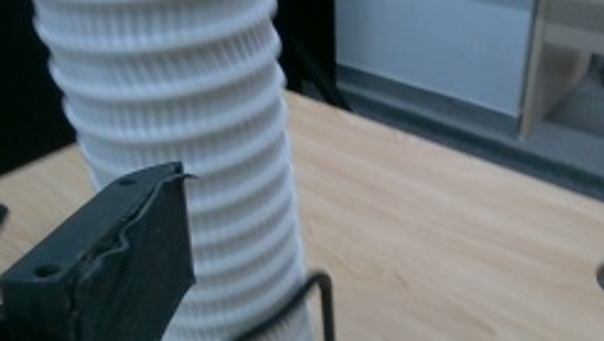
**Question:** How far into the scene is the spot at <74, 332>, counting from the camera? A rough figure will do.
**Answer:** Roughly 7 cm.

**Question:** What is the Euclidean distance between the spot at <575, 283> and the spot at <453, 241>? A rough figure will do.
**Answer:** About 10 cm, straight-line.

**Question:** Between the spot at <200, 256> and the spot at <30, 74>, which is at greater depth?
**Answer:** It would be the spot at <30, 74>.

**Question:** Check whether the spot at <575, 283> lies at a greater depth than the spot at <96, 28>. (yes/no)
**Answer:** Yes

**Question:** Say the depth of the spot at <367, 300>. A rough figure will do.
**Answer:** That's 39 cm.

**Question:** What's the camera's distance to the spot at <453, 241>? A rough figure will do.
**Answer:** The depth is 43 cm.

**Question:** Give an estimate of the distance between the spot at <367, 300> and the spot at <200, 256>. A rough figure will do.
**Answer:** Roughly 22 cm in a straight line.

